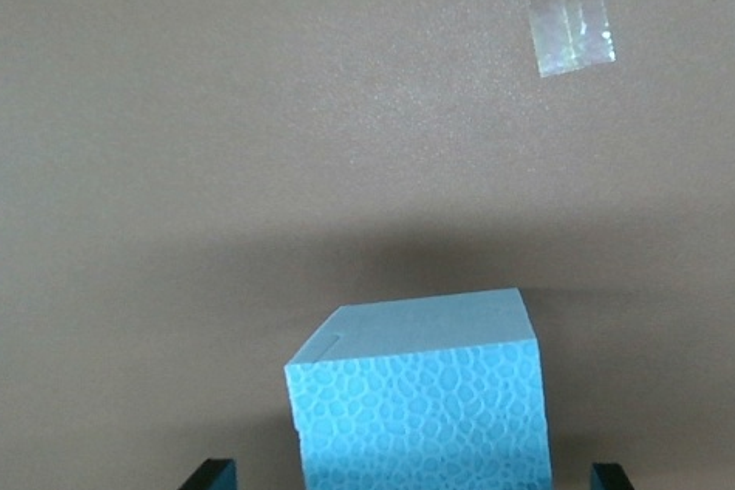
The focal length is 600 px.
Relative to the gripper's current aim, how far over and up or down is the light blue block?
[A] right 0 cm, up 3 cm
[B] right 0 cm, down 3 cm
A

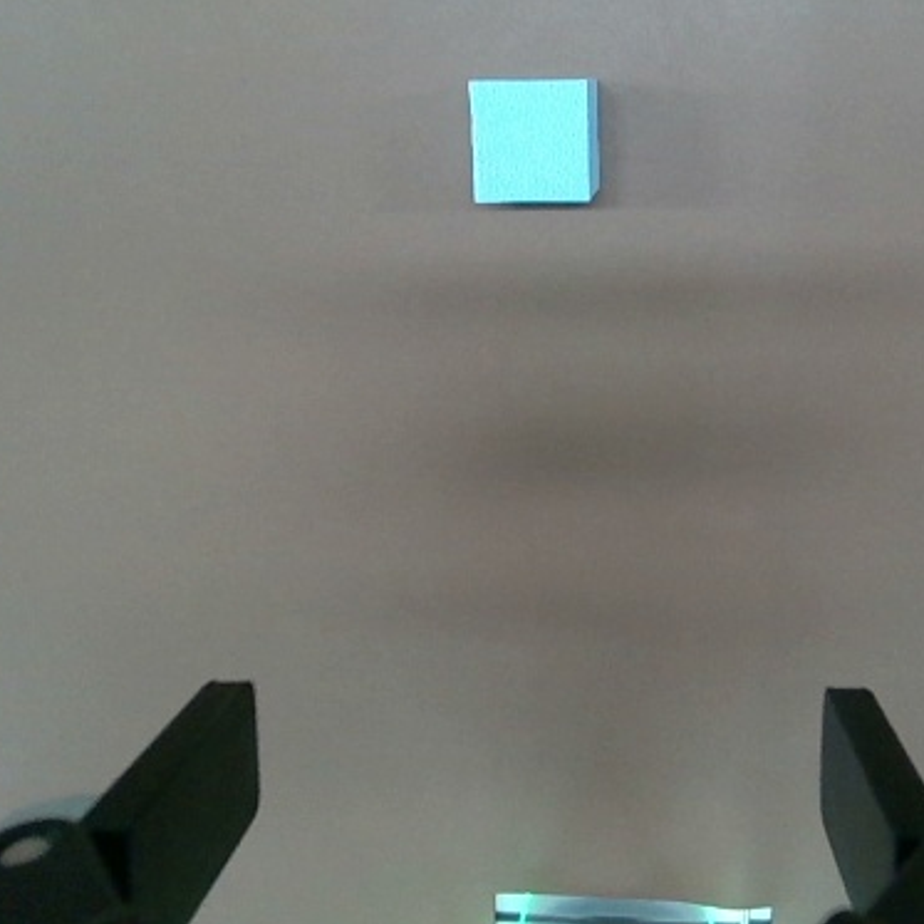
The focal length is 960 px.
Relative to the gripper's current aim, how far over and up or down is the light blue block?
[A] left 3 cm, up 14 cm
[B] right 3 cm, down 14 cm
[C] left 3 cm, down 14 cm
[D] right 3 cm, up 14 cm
A

